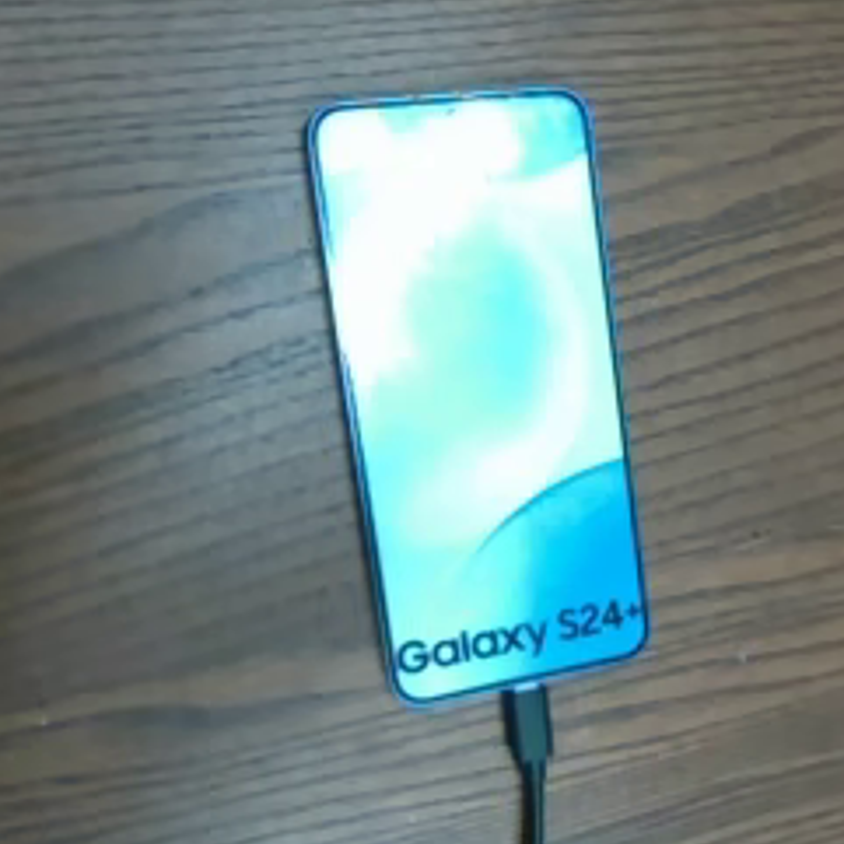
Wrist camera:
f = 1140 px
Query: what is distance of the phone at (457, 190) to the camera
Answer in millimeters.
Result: I'd estimate 297 millimeters.
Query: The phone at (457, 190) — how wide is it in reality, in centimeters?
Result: 7.5 centimeters wide.
